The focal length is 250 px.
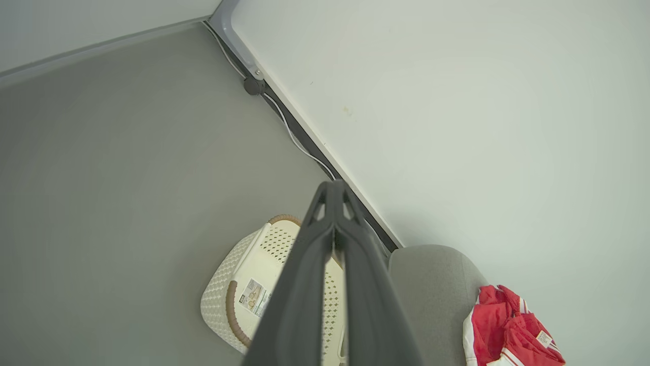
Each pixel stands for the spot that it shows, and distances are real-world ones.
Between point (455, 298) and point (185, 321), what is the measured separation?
0.54 meters

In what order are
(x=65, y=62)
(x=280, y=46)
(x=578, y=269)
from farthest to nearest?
(x=578, y=269)
(x=280, y=46)
(x=65, y=62)

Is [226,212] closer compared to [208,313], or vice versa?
[208,313]

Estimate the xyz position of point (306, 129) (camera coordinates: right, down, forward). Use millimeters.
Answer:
(-50, -129, 699)

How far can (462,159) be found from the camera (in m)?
0.63

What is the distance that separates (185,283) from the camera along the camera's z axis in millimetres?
393

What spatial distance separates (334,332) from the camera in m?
0.47

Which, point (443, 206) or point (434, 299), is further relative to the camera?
point (443, 206)

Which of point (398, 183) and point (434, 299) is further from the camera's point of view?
point (398, 183)

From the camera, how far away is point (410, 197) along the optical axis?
2.509 feet

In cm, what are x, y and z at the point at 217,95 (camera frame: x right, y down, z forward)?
(-24.0, -18.0, 55.6)

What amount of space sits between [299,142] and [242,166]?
22.0 cm

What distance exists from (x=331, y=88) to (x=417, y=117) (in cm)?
22.0

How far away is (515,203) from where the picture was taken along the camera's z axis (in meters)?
0.67

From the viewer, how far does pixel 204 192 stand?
1.524 ft

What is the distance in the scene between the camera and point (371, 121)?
2.105 ft

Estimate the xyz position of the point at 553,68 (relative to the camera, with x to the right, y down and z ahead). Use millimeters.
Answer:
(434, -203, 453)

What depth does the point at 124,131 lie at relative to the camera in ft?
1.28

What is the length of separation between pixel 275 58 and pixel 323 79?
0.411 feet

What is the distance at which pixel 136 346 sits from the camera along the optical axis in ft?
1.06

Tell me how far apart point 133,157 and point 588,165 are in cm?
92.0

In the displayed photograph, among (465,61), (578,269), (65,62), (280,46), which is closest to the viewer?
(65,62)

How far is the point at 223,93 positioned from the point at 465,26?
51.8 cm
